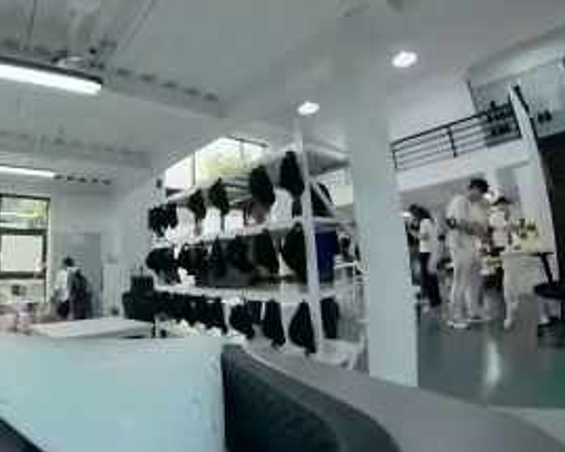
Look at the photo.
Question: What's the camera's distance to the spot at pixel 145,53?
Answer: 7.0 feet.

Question: What's the camera's distance to the spot at pixel 261,257?
Answer: 6.0 feet.

Question: What's the camera's distance to the spot at pixel 253,335?
Answer: 6.5 feet.

Question: What's the camera's distance to the spot at pixel 217,76?
Answer: 8.6 feet.

Question: What's the camera's distance to the spot at pixel 13,190?
Answer: 13.9 feet.

Question: What's the camera's distance to the spot at pixel 288,74?
Answer: 7.9 feet.

